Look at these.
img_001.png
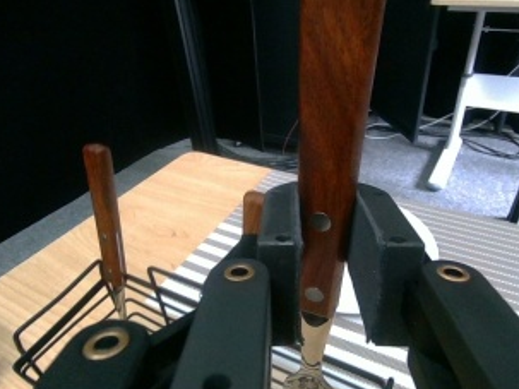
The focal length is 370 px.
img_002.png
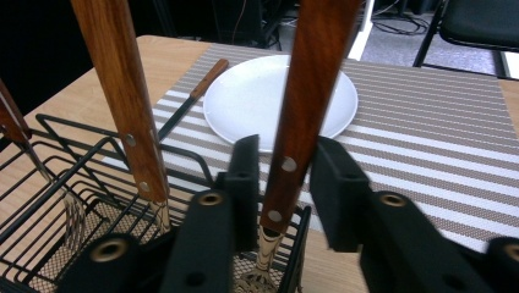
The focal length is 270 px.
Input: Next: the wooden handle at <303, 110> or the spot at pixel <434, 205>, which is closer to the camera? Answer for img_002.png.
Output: It looks like the wooden handle at <303, 110> is nearer.
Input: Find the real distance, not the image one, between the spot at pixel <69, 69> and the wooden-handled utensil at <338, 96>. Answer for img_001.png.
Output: They're about 142.6 cm apart.
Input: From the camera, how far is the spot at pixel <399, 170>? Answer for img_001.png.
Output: Estimated at 173.4 cm.
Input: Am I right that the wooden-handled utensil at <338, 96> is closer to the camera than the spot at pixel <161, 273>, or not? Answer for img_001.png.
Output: Yes
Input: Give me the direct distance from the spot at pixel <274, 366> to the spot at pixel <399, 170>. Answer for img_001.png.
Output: Around 156.9 cm, point to point.
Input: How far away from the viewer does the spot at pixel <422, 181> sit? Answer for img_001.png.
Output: Approximately 164.2 cm.
